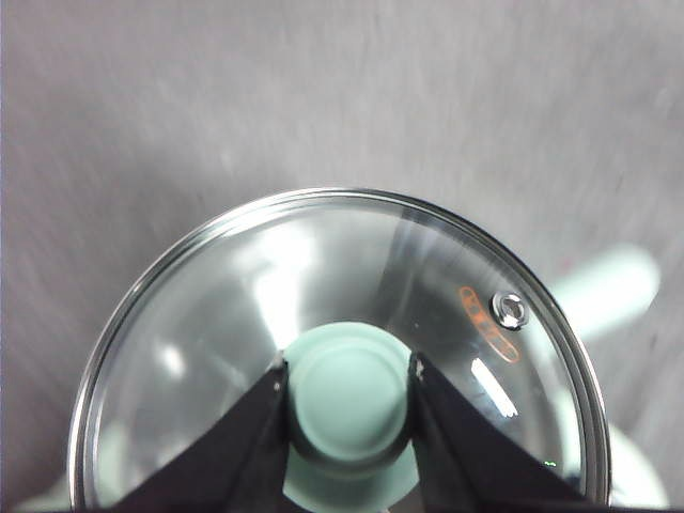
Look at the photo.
Q1. The spot at 343,345 vs the spot at 643,210, which is nearer the lens?
A1. the spot at 343,345

Q2. Quick sanity check: the spot at 389,394 more than 4 centimeters out from the camera? True or false?
A2. true

Q3. The spot at 90,121 and the spot at 83,291: which of them is farther from the lens?
A3. the spot at 90,121

Q4. The spot at 190,154 is how far from the camera? Round it.
A4. approximately 37 centimeters

Q5. camera to the spot at 66,42 distance pls
Round it.
A5. approximately 41 centimeters

Q6. Give the 3D distance separating the spot at 389,394 and the spot at 83,291. Round it.
A6. approximately 29 centimeters

